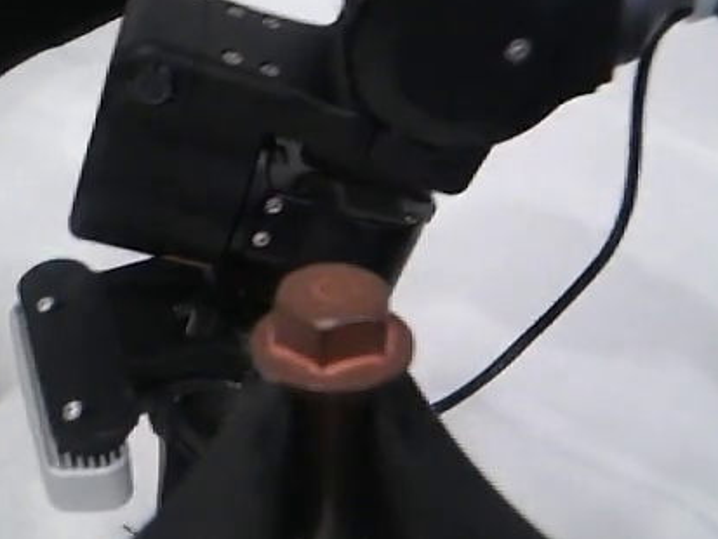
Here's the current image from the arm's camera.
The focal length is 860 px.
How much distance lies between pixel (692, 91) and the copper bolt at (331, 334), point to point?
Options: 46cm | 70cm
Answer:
70cm
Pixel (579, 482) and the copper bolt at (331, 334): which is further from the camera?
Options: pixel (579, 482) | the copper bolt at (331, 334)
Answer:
pixel (579, 482)
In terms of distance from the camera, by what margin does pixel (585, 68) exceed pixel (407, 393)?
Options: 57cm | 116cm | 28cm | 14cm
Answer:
14cm
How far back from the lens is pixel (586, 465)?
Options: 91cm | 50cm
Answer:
50cm
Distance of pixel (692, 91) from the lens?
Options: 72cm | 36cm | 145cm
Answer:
72cm
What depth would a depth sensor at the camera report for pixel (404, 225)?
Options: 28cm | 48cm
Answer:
28cm
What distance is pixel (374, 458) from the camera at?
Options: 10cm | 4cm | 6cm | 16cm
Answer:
10cm
